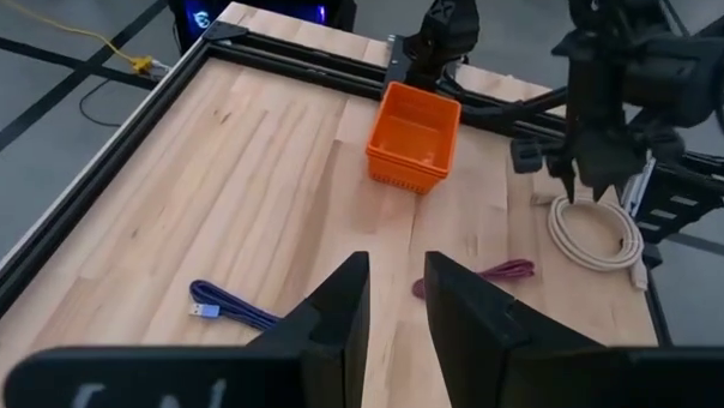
> Answer this for the image: point (670, 153) closer to the camera than point (145, 21)?
yes
> Depth-wise, how much farther is point (6, 157) than point (367, 42)?
67.1 cm
> how far away is point (223, 342) from the camera in this shot
39.8 cm
> Is distance camera to point (118, 328) smaller than 52 cm?
yes
> For the log: distance between point (6, 157) and point (118, 328)?
153.7 cm
